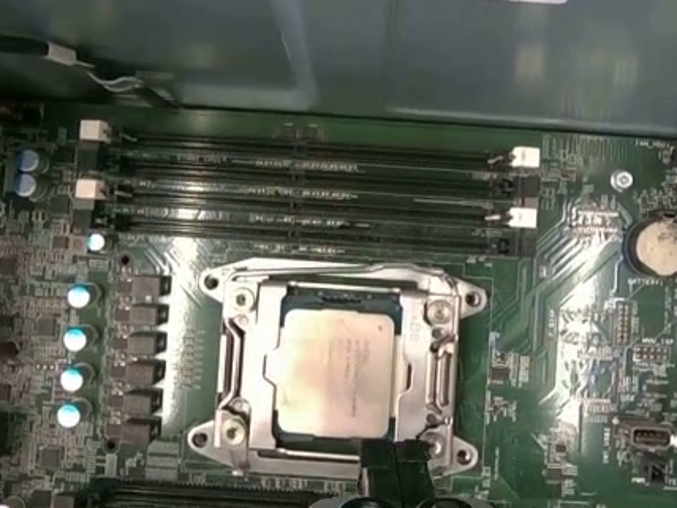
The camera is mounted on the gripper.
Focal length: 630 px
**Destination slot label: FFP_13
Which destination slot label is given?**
The destination slot label is FFP_13.

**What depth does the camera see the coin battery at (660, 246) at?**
~21.8 centimetres

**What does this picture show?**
It shows a top-down view of a green computer circuit board, with a processor in a metal frame, long dark memory slots and a dark gripper at the bottom edge.

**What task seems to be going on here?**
A gripper seems to be working on the inside of a computer, near its processor.

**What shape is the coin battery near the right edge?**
It is round, like a flat disc.

